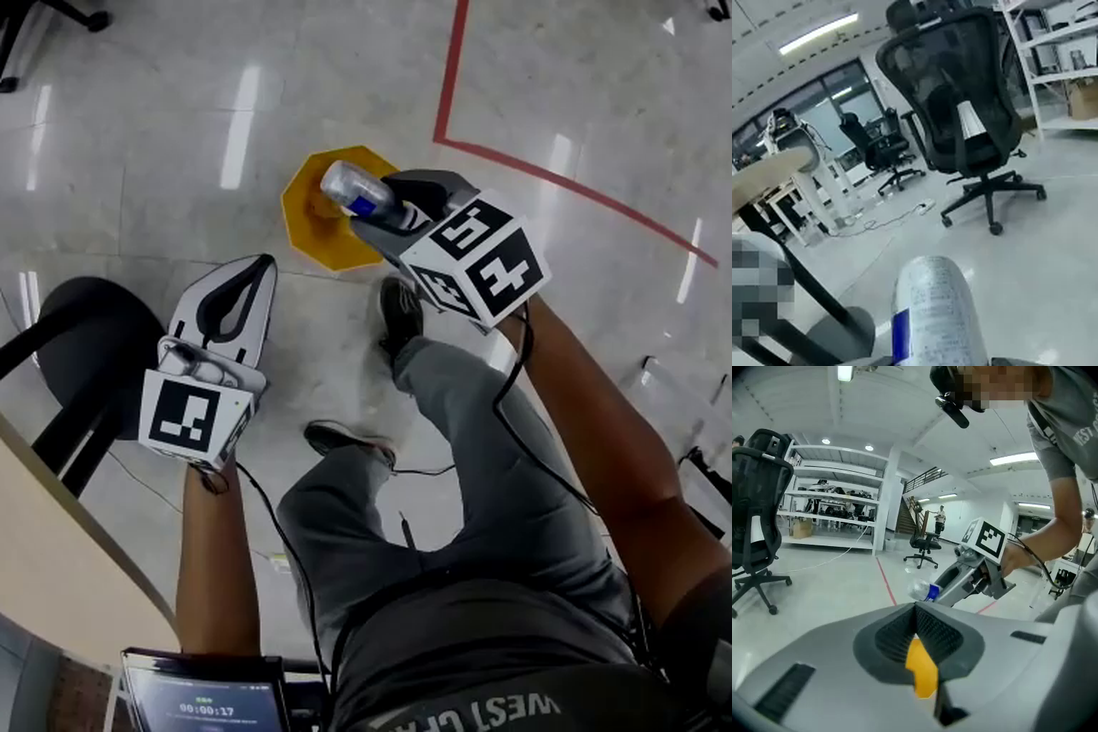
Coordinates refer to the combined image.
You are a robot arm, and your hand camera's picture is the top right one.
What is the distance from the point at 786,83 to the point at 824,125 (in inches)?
49.76

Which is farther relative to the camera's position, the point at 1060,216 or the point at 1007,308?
the point at 1060,216

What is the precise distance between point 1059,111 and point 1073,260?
8.303ft

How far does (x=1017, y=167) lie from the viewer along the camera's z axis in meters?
1.854

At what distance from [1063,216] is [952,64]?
0.916 metres

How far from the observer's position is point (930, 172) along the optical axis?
9.944 feet

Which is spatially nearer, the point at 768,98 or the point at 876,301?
the point at 876,301

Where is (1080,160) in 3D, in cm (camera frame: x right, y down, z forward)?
(128.2, -25.5, 147.5)

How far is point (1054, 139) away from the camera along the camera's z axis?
220.3cm

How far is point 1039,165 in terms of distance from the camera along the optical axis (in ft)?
5.616

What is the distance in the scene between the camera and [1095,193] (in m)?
1.029

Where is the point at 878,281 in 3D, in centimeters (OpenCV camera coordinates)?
(-22.8, 57.0, 118.3)

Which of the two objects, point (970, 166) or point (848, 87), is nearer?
point (970, 166)

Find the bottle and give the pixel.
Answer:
[939, 358]

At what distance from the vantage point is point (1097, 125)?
64.22 inches

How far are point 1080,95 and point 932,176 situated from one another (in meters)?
1.839

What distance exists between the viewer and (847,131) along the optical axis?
9.416 ft

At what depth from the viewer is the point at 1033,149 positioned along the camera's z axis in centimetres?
214.1
